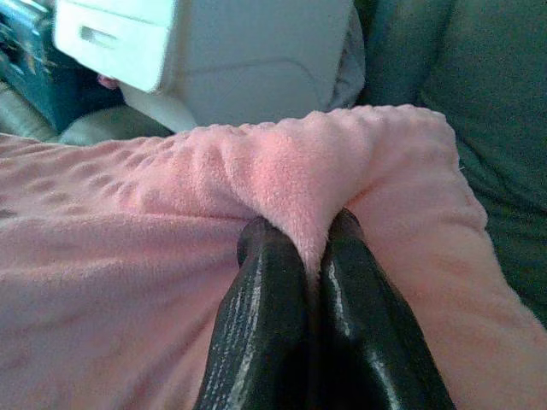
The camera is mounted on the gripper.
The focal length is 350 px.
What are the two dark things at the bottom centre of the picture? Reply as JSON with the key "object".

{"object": "gripper fingers"}

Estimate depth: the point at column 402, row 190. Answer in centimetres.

12.2 cm

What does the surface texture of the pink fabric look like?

It looks soft and fuzzy, with a short plush pile.

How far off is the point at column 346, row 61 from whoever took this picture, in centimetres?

67.1 cm

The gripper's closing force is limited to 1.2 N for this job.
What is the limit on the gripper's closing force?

The closing force is limited to 1.2 N.

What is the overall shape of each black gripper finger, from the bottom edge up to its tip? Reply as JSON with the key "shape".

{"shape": "long and tapered, narrowing towards the tip"}

